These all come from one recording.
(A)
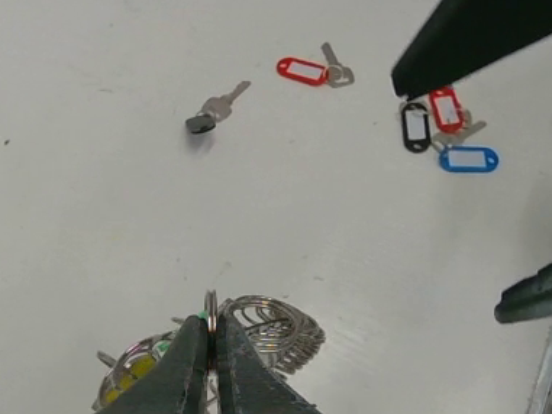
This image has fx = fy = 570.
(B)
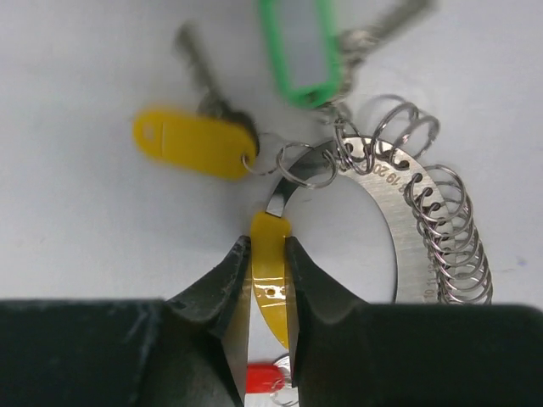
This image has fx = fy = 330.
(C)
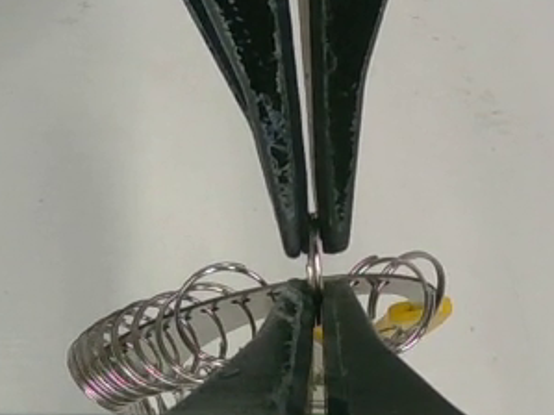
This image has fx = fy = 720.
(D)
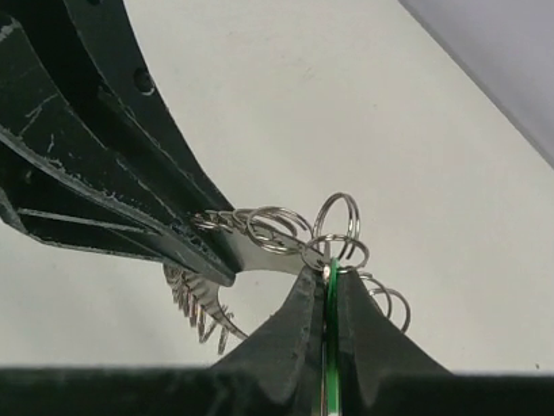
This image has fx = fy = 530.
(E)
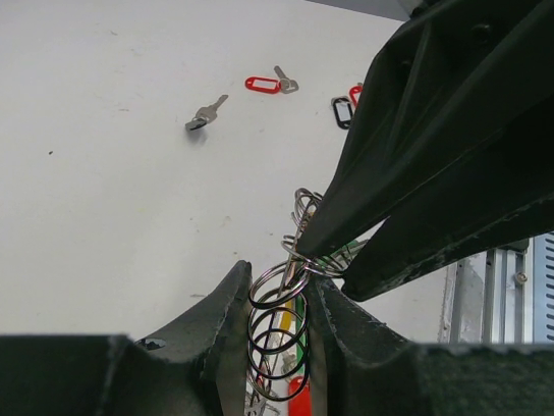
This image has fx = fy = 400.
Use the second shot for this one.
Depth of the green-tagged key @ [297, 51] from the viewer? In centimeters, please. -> 11.5
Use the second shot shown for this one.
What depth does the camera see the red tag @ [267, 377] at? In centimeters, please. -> 18.5
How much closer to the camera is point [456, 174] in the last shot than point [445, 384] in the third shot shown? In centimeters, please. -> 38.6
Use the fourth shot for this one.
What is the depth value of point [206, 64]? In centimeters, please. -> 67.3
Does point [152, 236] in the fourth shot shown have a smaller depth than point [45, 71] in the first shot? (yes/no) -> yes
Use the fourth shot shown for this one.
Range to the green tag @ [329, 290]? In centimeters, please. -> 12.1
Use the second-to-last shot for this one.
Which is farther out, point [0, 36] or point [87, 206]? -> point [87, 206]
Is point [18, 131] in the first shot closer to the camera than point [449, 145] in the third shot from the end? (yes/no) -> yes
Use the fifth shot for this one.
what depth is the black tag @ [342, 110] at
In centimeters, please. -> 50.7
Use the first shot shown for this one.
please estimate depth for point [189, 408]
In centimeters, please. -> 8.3
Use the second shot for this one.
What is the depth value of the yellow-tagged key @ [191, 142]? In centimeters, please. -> 12.9
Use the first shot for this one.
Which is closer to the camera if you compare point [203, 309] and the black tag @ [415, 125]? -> point [203, 309]
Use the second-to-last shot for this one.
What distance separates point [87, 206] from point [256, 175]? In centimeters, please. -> 41.1
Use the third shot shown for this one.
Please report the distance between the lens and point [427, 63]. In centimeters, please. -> 62.6
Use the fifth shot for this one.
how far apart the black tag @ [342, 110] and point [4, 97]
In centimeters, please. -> 43.2
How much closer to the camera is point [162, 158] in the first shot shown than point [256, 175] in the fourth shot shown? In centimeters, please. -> 11.6
